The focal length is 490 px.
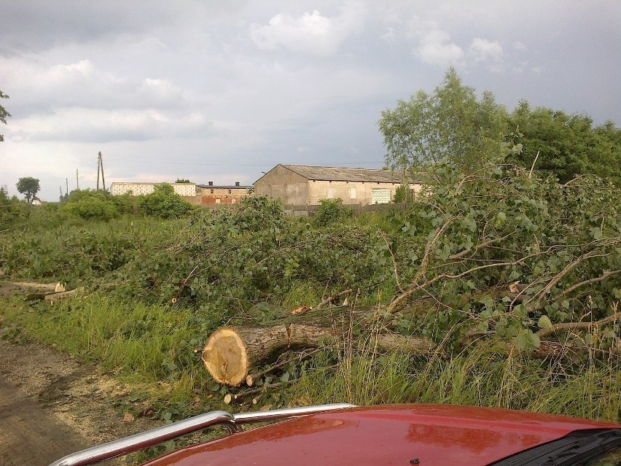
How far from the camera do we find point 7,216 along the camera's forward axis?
52.6 feet

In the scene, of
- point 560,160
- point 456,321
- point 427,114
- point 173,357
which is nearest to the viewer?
point 456,321

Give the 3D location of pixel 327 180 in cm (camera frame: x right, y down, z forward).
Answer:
(137, -420, 3959)

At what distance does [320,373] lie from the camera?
420 cm

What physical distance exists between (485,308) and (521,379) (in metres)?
0.90

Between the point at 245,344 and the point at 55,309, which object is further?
the point at 55,309

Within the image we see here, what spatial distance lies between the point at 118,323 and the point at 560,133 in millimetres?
28446

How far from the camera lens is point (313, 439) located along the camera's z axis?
5.15 ft

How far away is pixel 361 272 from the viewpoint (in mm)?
7621

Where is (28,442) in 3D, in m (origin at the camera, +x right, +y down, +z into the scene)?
(-2.17, 1.61, 3.81)

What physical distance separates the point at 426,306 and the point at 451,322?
1.52ft

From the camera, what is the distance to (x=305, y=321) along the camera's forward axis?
4.68m

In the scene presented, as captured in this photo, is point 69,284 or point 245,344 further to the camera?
point 69,284

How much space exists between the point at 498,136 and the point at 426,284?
3041 cm

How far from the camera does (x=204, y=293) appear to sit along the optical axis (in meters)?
6.40

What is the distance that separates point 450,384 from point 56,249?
7.54m

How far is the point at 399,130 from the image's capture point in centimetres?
3447

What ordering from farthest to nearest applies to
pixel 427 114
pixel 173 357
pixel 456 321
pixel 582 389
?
1. pixel 427 114
2. pixel 173 357
3. pixel 456 321
4. pixel 582 389

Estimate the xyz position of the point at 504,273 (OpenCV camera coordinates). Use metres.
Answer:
(1.85, 0.38, 4.71)

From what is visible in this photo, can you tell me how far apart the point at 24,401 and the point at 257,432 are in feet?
12.9

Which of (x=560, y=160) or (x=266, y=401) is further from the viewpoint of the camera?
(x=560, y=160)

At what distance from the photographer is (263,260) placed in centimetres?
683

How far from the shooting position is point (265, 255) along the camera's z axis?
7.13 m
